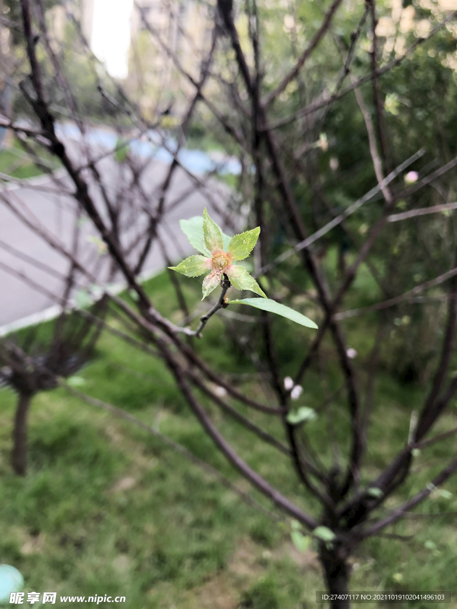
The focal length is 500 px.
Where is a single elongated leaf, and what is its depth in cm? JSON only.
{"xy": [276, 310], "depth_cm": 17.4}
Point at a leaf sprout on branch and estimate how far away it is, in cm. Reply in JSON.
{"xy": [225, 269], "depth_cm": 17.8}
